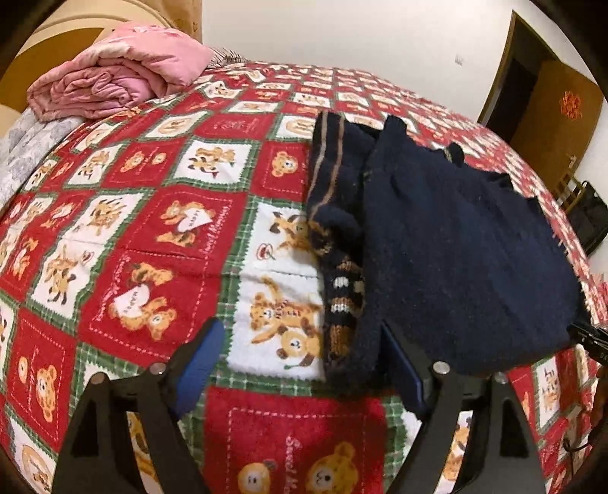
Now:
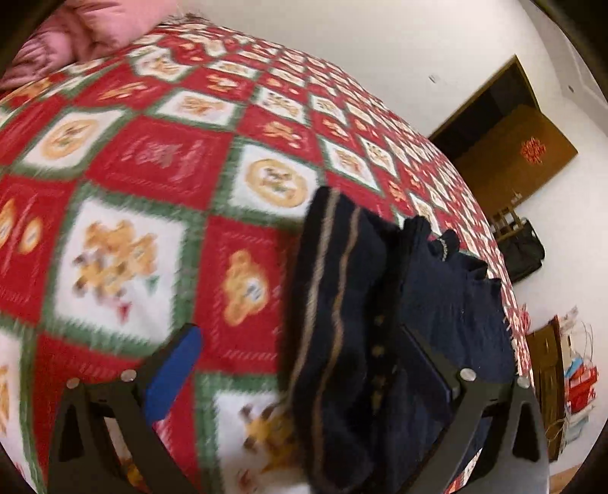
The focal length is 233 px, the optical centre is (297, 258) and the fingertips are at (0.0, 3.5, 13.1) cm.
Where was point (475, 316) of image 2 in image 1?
[505, 214]
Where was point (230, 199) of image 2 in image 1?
[276, 134]
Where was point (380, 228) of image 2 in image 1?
[369, 130]
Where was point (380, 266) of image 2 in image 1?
[369, 145]
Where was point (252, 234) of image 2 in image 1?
[289, 145]
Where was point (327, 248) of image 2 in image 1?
[326, 136]
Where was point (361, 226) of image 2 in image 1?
[347, 125]
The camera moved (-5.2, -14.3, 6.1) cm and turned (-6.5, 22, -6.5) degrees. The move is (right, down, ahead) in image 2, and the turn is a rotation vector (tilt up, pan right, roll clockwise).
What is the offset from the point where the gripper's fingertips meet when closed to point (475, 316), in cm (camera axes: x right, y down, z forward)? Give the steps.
Same point in image 1: (505, 214)
Lens distortion: too large to triangulate
Depth ≈ 23.0 cm
Right of the camera ≈ 23.3 cm
Down from the camera ≈ 7.6 cm
Offset = (right, down, depth) − fingertips = (23.3, 7.6, 23.0) − (0.0, 3.5, 13.1) = (23.3, 4.1, 9.9) cm
Between the fingers? no
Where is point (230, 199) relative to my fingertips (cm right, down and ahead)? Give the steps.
Same point in image 1: (276, 134)
Lens distortion: too large to triangulate
Depth ≈ 15.0 cm
Right of the camera ≈ -4.5 cm
Down from the camera ≈ -4.0 cm
Offset = (right, down, depth) − fingertips = (-4.5, -4.0, 15.0) − (0.0, 3.5, 13.1) = (-4.5, -7.5, 1.9) cm
Between the fingers? no
